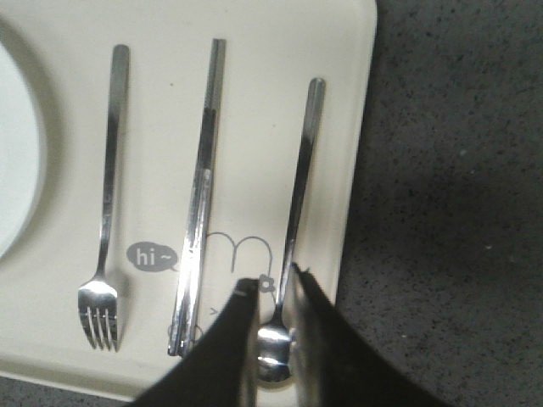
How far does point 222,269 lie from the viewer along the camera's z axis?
0.828ft

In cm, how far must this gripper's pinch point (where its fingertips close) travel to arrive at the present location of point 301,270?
13.2

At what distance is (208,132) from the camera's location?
9.71 inches

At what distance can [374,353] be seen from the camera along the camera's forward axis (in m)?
0.075

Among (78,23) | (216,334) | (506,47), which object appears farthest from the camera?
(78,23)

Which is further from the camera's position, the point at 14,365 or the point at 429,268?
the point at 14,365

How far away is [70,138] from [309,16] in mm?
160

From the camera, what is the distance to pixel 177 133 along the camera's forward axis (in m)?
0.251

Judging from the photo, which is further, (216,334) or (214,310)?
(214,310)

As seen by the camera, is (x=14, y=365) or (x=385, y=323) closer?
(x=385, y=323)

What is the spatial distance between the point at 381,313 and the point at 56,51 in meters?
0.249

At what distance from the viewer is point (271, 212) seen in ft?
0.813

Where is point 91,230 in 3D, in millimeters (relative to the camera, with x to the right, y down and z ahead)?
(-109, 22, 258)

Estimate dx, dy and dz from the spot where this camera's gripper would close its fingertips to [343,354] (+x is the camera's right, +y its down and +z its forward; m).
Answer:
(0.010, -0.003, -0.041)

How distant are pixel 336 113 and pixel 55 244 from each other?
0.189 metres

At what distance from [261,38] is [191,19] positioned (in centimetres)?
4.3

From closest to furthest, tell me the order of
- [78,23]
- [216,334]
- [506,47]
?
[216,334] → [506,47] → [78,23]

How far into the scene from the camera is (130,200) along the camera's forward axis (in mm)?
256

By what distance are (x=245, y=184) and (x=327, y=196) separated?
0.049 meters

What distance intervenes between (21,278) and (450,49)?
29.1 cm

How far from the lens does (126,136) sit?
0.254 meters

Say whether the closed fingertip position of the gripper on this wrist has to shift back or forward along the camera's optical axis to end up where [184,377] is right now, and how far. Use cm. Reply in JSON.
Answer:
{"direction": "back", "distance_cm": 4.7}

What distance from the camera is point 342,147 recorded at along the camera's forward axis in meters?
0.240

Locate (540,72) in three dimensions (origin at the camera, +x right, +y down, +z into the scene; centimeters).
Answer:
(14.9, -6.6, 23.1)

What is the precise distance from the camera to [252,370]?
3.82 inches

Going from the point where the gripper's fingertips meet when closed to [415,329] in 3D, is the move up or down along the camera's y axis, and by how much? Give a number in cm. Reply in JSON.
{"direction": "down", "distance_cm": 4.6}

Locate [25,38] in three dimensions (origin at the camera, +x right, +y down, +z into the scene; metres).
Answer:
(-0.149, -0.095, 0.257)
